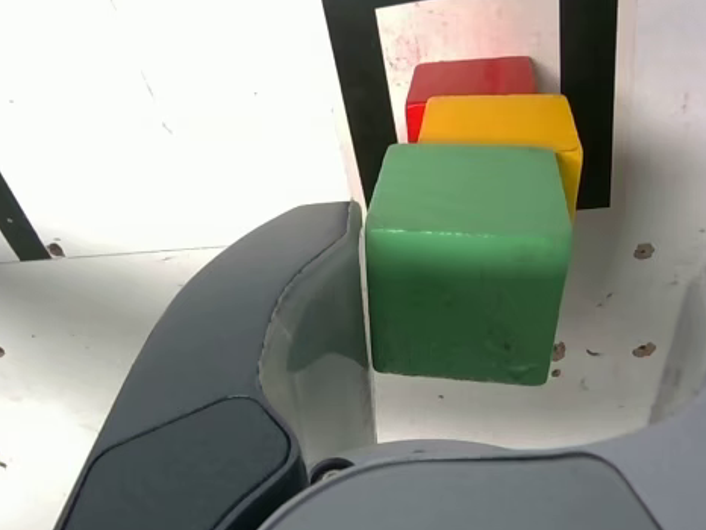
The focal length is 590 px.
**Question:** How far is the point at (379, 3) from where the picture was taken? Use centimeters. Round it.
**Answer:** 20

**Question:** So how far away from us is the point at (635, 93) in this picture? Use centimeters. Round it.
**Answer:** 21

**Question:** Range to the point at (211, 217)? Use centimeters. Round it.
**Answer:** 27

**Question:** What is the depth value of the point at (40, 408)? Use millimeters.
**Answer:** 384

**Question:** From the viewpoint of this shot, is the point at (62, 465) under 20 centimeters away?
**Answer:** no

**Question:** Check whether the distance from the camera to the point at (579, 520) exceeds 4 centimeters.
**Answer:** yes

